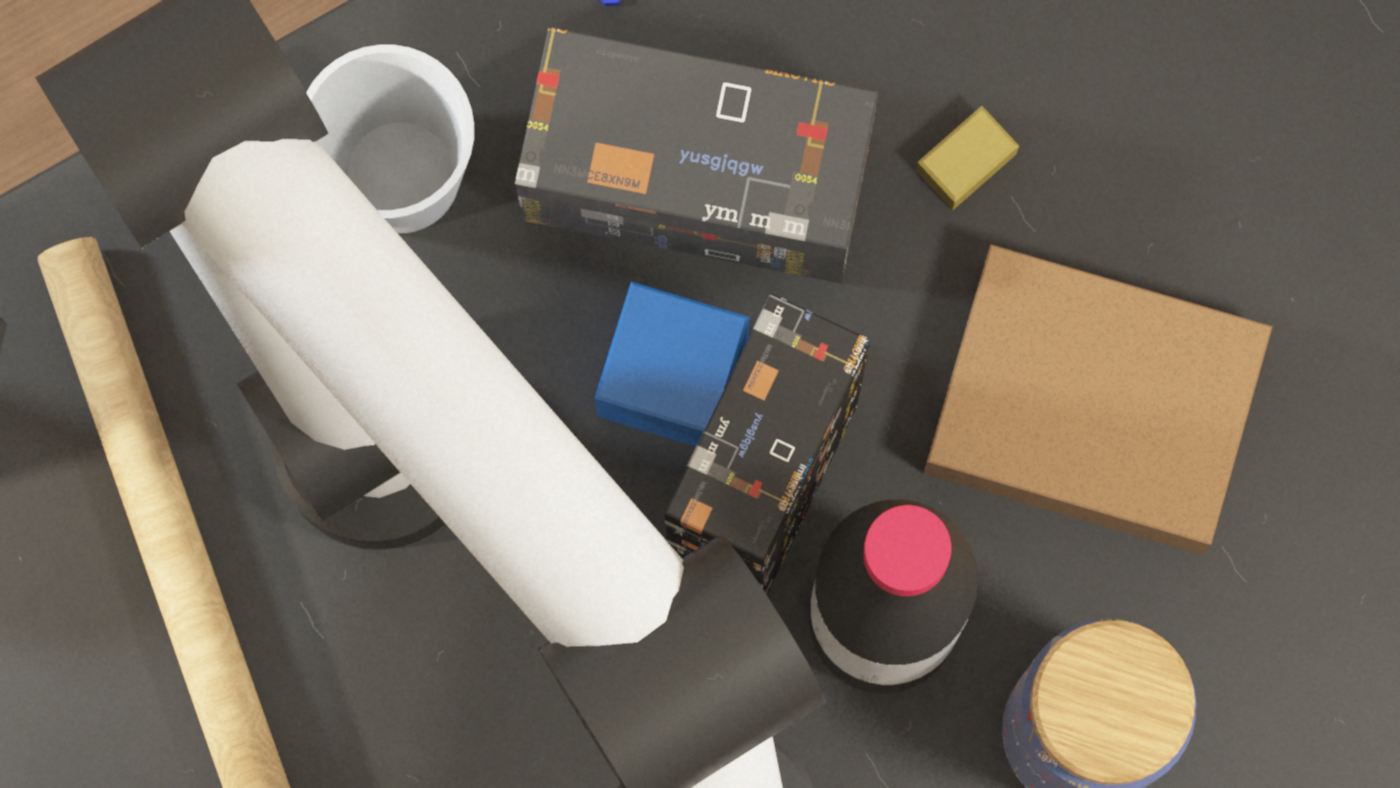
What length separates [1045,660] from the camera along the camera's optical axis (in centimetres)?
157.9

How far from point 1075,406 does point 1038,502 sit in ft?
0.14

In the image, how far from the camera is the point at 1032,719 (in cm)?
158.4

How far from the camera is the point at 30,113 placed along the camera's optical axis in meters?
2.53

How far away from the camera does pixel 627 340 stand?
5.539ft

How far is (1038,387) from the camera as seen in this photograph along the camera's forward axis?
1.70 m

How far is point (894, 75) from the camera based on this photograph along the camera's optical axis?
1.75 metres

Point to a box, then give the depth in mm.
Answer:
(770,438), 1569 mm

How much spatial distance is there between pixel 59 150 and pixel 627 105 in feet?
3.03

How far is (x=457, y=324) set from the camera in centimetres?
130.8

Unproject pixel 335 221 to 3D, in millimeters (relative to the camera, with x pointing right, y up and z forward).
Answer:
(-111, 52, 1297)

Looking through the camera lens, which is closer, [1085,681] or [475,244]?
[1085,681]

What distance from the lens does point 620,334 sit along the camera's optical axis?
1.69 meters

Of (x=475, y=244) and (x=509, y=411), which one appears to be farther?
(x=475, y=244)

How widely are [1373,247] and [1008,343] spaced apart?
0.16m

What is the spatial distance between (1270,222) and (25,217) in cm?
51.0

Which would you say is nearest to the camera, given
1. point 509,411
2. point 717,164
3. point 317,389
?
point 509,411

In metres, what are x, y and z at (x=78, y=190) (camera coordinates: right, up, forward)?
(-0.255, 0.083, 1.749)
